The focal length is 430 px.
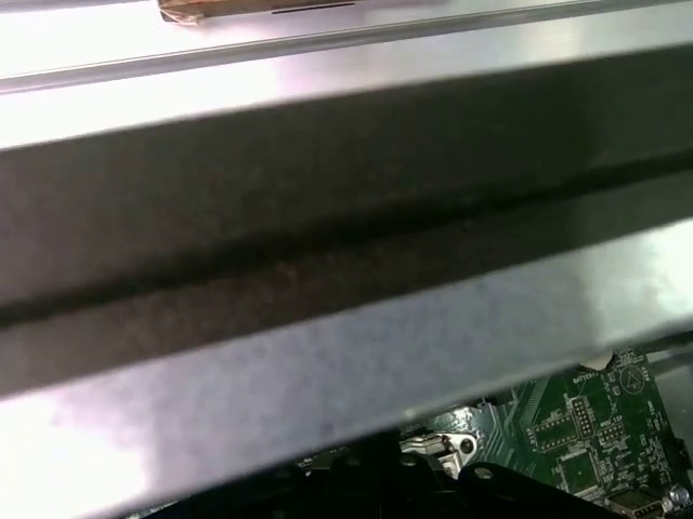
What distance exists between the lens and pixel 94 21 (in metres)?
0.198

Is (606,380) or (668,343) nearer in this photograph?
(606,380)

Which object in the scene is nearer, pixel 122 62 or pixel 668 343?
pixel 122 62

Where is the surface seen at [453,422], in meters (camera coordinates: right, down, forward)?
(0.044, 0.064, 0.173)

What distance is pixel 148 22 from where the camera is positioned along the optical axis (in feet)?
0.660

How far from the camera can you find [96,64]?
7.53 inches

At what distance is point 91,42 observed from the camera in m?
0.194

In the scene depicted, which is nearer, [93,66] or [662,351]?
[93,66]

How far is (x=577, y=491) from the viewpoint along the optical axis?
0.584 ft

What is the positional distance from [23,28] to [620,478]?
0.330m

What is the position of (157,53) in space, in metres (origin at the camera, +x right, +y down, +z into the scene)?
(-0.088, -0.099, 0.199)

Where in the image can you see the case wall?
(325, 215)

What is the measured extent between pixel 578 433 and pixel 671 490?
4.9 centimetres

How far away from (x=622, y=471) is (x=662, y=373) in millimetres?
60

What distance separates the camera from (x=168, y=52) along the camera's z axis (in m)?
0.200

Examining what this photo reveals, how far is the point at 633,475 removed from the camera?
0.601 ft

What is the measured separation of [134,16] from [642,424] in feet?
0.981

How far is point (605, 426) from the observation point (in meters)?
0.185
